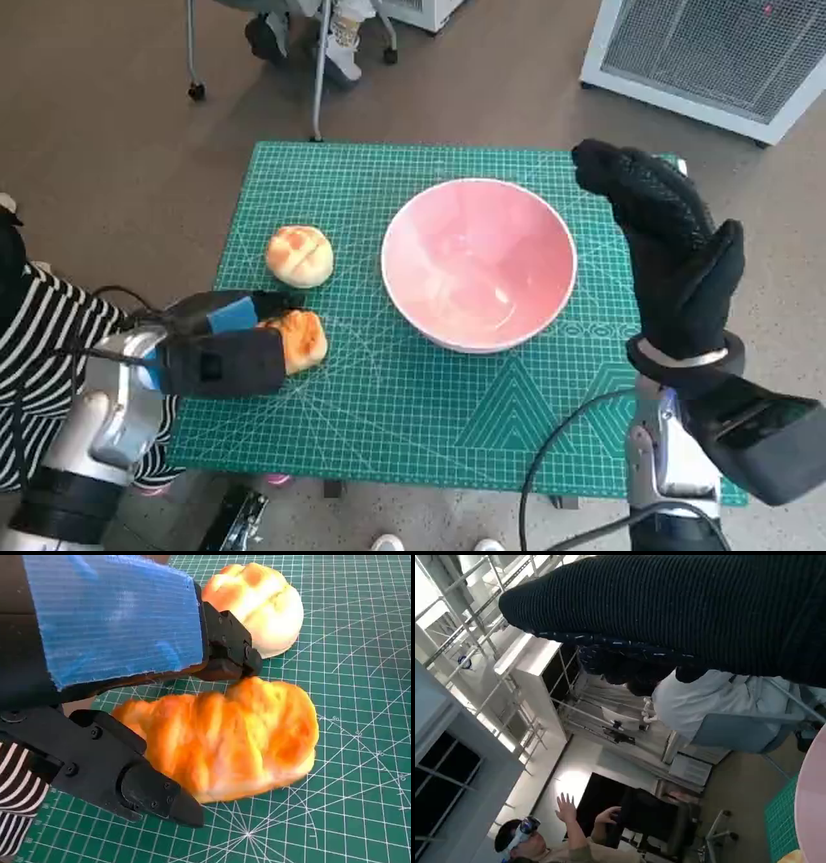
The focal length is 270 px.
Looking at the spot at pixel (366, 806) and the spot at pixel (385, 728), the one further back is the spot at pixel (385, 728).
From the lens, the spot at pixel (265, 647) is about 18.4 cm away.
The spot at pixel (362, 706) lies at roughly 17.0 cm from the camera.
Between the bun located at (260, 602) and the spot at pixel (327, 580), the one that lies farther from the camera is the spot at pixel (327, 580).
